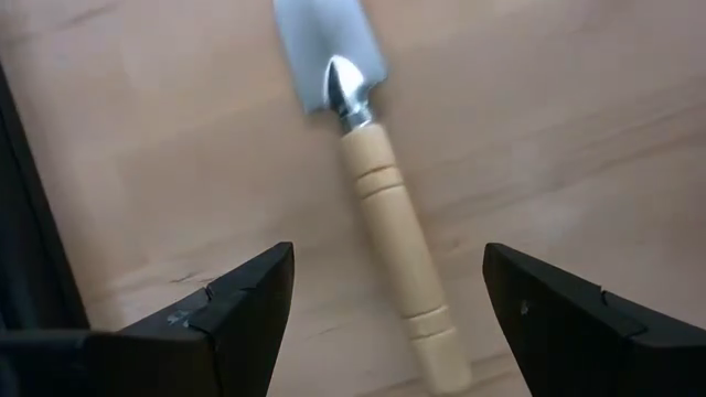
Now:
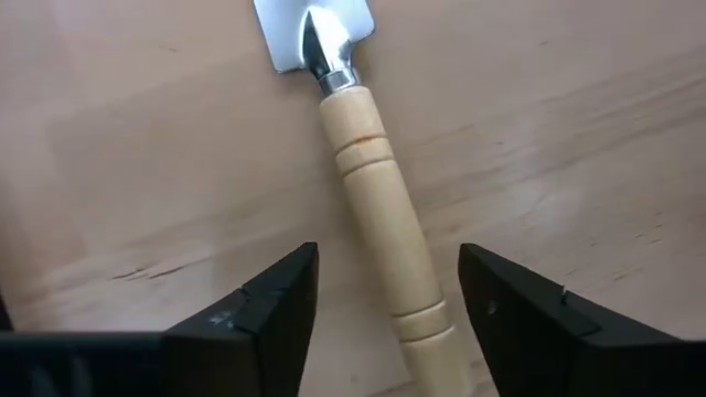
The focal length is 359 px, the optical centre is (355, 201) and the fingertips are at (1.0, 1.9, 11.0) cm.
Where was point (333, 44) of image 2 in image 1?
[352, 89]
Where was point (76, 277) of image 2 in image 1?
[138, 281]
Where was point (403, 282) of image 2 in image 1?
[408, 289]
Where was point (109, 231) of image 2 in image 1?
[166, 243]
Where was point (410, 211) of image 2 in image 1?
[417, 229]
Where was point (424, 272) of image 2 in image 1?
[426, 280]
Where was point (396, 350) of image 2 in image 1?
[406, 347]
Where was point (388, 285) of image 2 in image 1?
[397, 290]
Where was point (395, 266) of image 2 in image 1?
[403, 275]
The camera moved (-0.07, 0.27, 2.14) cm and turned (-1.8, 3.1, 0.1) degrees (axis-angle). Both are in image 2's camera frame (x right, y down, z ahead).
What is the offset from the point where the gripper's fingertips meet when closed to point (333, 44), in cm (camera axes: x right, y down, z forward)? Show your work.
Same point in image 1: (352, 89)
Lens distortion: small
Without the rotation = (352, 89) rotated by (1.8, -3.1, -0.1) degrees = (332, 76)
Parallax in y = 76 − 44 = 32 px
Pixels from centre = 76 − 201 = -125 px
Depth = (focal length × move down − pixels from centre × move ahead) ÷ parallax = (359 × 0.27 − (-125) × 2.14) ÷ 32 = (96.93 − (-267.5)) ÷ 32 = 364.43 ÷ 32 = 11.4 cm
Right of the camera = (x − centre x) × depth ÷ focal length = (333 − 355) × 11.4 ÷ 359 = -0.7 cm
Down from the camera = (y − centre y) × depth ÷ focal length = (44 − 201) × 11.4 ÷ 359 = -5.0 cm
Offset = (right, down, depth) − fingertips = (-0.7, -5.0, 11.4) − (1.0, 1.9, 11.0) = (-1.7, -6.9, 0.4) cm
Would closing now pinch that exact spot? no
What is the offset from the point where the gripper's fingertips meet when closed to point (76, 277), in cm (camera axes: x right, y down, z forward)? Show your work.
Same point in image 1: (138, 281)
Lens distortion: small
Without the rotation = (138, 281) rotated by (1.8, -3.1, -0.1) degrees = (112, 272)
Parallax in x = 112 − 76 = 36 px
Pixels from centre = 112 − 355 = -243 px
Depth = (focal length × move right − pixels from centre × move ahead) ÷ parallax = (359 × (-0.07) − (-243) × 2.14) ÷ 36 = (-25.13 − (-520.02)) ÷ 36 = 494.89 ÷ 36 = 13.7 cm
Right of the camera ≈ -10.8 cm
Down from the camera ≈ 3.0 cm
Offset = (right, down, depth) − fingertips = (-10.8, 3.0, 13.7) − (1.0, 1.9, 11.0) = (-11.8, 1.1, 2.7) cm
Would closing now pinch that exact spot? no
